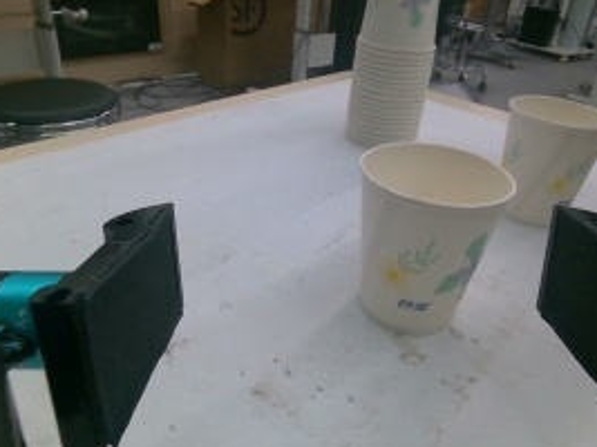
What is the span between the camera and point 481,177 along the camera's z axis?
24.1 cm

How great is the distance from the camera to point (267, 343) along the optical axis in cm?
23.7

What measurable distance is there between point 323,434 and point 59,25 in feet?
8.964

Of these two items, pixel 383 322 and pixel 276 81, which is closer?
pixel 383 322

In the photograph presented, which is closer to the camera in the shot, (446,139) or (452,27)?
(446,139)

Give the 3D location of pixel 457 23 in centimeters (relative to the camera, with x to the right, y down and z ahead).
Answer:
(113.8, -143.3, 343.2)

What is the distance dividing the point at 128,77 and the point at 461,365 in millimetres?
2801

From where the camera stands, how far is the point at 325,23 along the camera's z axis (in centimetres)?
247.7

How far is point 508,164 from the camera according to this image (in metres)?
0.351

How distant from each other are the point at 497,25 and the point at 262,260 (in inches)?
167.93

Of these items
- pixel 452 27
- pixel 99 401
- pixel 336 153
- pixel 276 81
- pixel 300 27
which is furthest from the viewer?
pixel 452 27

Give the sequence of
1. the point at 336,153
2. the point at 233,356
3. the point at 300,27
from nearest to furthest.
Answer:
the point at 233,356
the point at 336,153
the point at 300,27

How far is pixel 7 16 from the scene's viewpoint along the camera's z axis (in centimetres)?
185.4

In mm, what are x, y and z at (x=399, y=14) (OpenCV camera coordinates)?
(84, -174, 402)

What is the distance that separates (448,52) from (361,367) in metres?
3.649

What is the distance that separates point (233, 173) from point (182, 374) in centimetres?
20.7

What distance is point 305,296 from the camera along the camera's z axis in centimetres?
26.9

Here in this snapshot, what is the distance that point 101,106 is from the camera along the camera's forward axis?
1132mm

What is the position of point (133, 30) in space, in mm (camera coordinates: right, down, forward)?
(-893, -1047, 2664)

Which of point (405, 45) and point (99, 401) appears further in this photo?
point (405, 45)

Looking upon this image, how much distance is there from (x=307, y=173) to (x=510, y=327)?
20.6cm

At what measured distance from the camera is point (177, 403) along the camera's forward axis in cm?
20.4

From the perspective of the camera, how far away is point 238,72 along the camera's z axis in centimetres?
258.7
